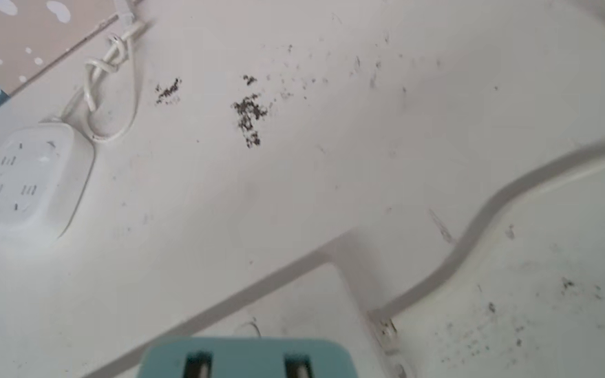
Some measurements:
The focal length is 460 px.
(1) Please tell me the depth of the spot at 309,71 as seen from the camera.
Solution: Measured from the camera, the spot at 309,71 is 14.0 in away.
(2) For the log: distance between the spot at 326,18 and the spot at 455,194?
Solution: The distance separating the spot at 326,18 and the spot at 455,194 is roughly 6.9 in.
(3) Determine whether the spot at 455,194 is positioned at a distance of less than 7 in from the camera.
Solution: No
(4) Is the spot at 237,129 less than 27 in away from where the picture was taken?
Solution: Yes
